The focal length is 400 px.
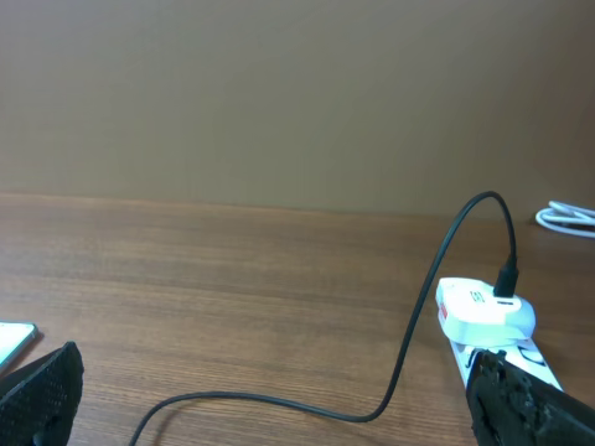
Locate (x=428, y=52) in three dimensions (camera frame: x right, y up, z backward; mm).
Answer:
(173, 226, -540)

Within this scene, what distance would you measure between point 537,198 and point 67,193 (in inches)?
29.78

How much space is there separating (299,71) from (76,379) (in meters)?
0.533

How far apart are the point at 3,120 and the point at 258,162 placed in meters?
0.418

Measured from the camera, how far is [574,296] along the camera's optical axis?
46.2 cm

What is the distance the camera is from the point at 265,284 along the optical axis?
0.455 metres

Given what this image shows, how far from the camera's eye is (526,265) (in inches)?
20.51

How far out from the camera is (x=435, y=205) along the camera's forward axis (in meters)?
0.636

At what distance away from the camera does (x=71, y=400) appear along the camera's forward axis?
0.087 metres

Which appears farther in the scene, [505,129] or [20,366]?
[505,129]

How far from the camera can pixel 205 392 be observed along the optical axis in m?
0.315

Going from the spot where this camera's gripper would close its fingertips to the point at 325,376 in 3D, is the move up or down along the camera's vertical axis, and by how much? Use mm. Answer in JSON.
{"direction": "down", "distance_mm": 93}

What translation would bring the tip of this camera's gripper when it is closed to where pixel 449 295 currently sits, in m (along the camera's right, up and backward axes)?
(0.138, -0.029, -0.264)

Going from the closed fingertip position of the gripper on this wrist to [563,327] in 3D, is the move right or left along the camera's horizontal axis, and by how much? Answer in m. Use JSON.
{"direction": "right", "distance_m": 0.268}

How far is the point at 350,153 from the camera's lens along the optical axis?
1.992ft

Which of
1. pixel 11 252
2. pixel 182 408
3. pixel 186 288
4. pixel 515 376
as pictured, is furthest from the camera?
pixel 11 252

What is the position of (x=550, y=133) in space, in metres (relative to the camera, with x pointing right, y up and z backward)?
(0.354, 0.126, -0.578)

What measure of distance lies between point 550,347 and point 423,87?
0.356m

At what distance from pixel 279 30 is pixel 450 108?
0.851 ft

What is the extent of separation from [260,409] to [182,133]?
17.29 inches

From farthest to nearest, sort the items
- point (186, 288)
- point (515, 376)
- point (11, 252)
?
1. point (11, 252)
2. point (186, 288)
3. point (515, 376)

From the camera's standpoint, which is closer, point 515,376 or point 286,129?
point 515,376

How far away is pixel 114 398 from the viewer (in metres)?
0.304

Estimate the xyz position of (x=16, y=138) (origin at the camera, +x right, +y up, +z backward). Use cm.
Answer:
(-45.9, 13.9, -62.8)

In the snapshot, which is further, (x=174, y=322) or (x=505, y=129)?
(x=505, y=129)

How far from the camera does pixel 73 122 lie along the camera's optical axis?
611 millimetres

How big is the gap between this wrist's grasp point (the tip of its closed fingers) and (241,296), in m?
0.346
